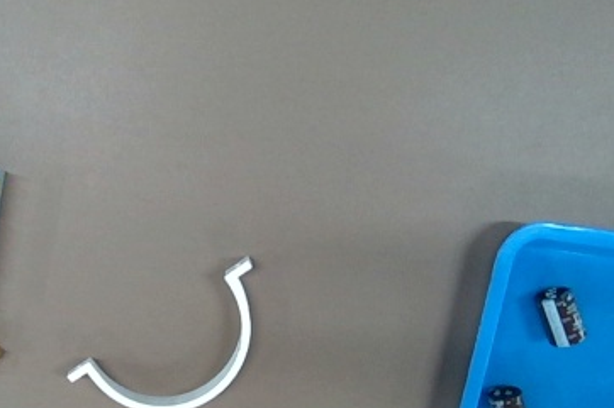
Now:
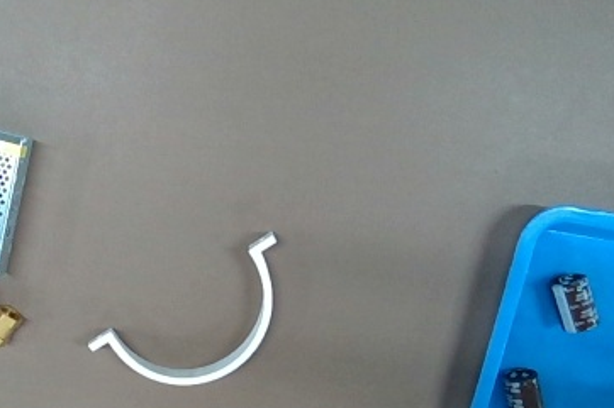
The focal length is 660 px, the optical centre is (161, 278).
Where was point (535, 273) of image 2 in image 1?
[516, 289]
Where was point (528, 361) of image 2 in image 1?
[512, 378]
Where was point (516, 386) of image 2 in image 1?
[500, 405]
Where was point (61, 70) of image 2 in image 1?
[30, 101]
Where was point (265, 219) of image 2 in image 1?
[241, 244]
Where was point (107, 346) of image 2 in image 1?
[86, 376]
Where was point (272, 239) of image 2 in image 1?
[248, 264]
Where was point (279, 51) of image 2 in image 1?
[247, 76]
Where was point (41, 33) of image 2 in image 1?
[9, 65]
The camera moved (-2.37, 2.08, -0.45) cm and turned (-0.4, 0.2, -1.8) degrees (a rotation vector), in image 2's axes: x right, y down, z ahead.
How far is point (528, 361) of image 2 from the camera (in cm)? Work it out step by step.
Same point in image 1: (512, 378)
Lens distortion: small
With the camera's turn undone = (512, 378) rotated by (0.4, -0.2, 1.8) degrees = (505, 384)
Disparity in x = 505 - 528 = -23 px
Pixels from centre = 505 - 161 = 344 px
Depth = (focal length * move right - pixels from centre * move ahead) / disparity = (660 * (-2.37) - 344 * (-0.45)) / (-23) = (-1564.2 - (-154.8)) / (-23) = -1409.4 / (-23) = 61.3 cm
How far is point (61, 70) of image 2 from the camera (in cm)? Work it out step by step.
Same point in image 1: (30, 101)
Lens distortion: small
With the camera's turn undone = (30, 101) rotated by (0.4, -0.2, 1.8) degrees = (33, 92)
Disparity in x = 33 - 61 = -28 px
Pixels from centre = 33 - 161 = -128 px
Depth = (focal length * move right - pixels from centre * move ahead) / disparity = (660 * (-2.37) - (-128) * (-0.45)) / (-28) = (-1564.2 - 57.6) / (-28) = -1621.8 / (-28) = 57.9 cm
